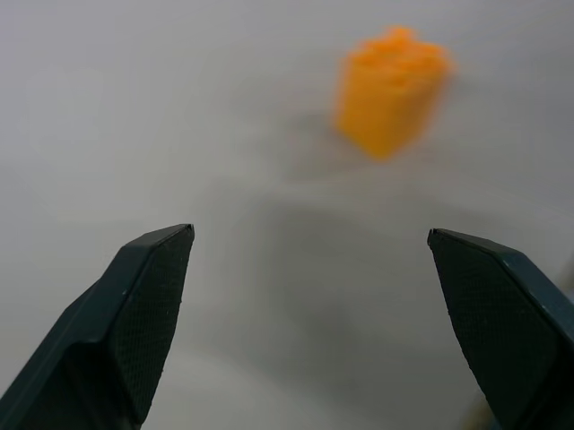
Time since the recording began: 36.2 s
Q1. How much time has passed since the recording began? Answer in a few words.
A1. 36.2 seconds

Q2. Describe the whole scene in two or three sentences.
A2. A small orange toy block with bumps on top sits on a plain grey surface, looking rather blurry. Two dark gripper fingers reach in from the lower left and lower right, with a wide gap between them.

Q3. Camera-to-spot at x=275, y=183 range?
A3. Approximately 14.6 cm.

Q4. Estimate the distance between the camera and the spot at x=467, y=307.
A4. Approximately 8.2 cm.

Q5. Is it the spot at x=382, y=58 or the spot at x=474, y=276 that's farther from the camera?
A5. The spot at x=382, y=58.

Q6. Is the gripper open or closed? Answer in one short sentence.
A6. The gripper is open.

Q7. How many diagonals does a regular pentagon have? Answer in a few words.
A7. Five diagonals

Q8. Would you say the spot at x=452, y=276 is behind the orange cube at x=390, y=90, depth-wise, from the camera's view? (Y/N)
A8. N.

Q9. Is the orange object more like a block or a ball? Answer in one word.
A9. Block

